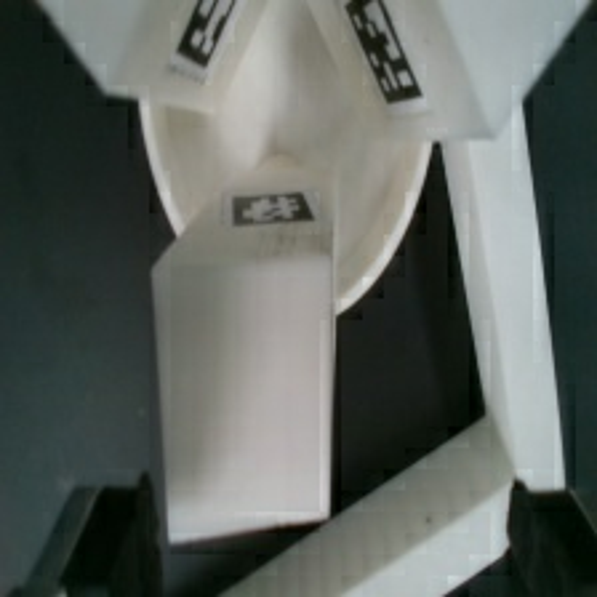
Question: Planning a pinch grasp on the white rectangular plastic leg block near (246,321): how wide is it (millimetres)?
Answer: 34

